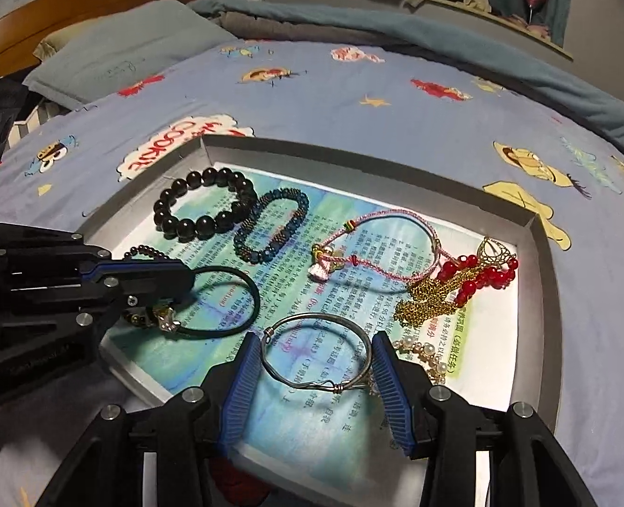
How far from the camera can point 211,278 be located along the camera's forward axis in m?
0.169

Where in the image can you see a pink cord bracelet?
(378,244)

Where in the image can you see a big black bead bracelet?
[205,202]

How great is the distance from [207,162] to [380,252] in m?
0.187

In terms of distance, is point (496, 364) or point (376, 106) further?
point (376, 106)

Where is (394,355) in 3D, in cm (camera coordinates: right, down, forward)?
(3.0, 3.6, 9.6)

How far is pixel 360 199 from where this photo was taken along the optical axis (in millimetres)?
213

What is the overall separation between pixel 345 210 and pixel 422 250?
0.204 ft

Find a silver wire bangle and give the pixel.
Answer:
(313, 352)

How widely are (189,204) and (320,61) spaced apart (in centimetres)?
54.7

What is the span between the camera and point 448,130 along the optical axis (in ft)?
1.068

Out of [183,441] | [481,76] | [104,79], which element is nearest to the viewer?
[183,441]

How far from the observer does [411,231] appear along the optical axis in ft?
0.620

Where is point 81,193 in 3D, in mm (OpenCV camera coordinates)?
(-259, -73, 243)

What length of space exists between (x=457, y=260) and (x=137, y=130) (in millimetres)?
429

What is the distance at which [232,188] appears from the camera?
0.233m

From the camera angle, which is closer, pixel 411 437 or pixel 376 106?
pixel 411 437

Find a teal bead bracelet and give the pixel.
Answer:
(271, 225)

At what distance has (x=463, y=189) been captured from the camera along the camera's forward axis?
6.89 inches

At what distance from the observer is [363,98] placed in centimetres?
39.3

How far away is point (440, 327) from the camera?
0.141m

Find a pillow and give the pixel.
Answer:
(121, 53)

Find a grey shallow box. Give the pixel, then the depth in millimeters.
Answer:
(364, 169), 202 millimeters
